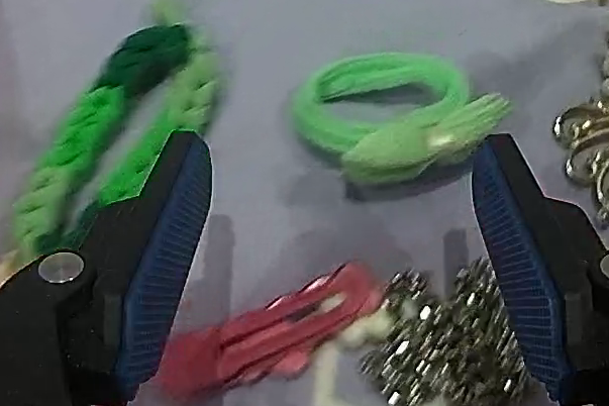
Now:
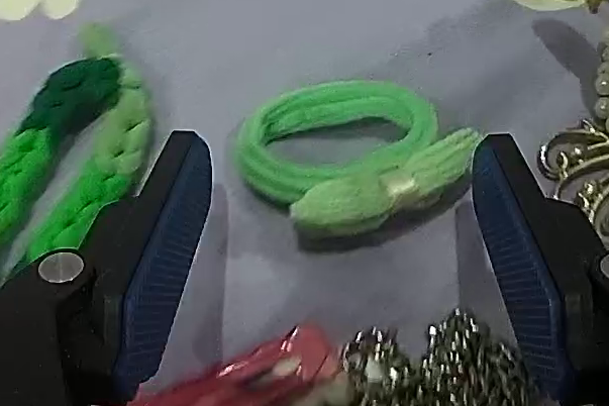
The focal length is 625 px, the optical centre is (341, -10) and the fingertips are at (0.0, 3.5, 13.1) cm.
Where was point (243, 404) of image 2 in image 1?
[293, 335]
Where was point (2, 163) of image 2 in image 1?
[76, 116]
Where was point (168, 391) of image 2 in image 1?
[228, 321]
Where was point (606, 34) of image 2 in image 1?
out of view
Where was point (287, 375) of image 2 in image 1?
[333, 309]
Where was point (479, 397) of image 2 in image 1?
[501, 338]
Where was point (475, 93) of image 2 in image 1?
[500, 67]
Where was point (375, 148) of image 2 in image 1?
[416, 109]
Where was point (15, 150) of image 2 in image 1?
[89, 106]
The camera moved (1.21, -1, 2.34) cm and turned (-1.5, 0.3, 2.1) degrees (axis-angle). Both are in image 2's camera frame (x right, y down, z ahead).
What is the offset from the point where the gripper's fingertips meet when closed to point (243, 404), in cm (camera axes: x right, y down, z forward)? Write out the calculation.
Match in image 1: (293, 335)
Lens distortion: too large to triangulate
Depth by eye ≈ 11.2 cm
Right of the camera ≈ -2.1 cm
Down from the camera ≈ 8.9 cm
From the fingertips = (right, down, depth) - fingertips = (-2.1, 8.9, 11.2) - (0.0, 3.5, 13.1) = (-2.1, 5.4, -1.9) cm
Would the fingertips close on that exact spot? no
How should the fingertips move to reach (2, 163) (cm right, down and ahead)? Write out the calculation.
Match in image 1: (76, 116)
Lens distortion: too large to triangulate
Depth by eye ≈ 13.0 cm
Right of the camera ≈ -8.1 cm
Down from the camera ≈ 4.1 cm
From the fingertips = (right, down, depth) - fingertips = (-8.1, 4.1, 13.0) - (0.0, 3.5, 13.1) = (-8.1, 0.6, -0.1) cm
Would the fingertips close on that exact spot? no
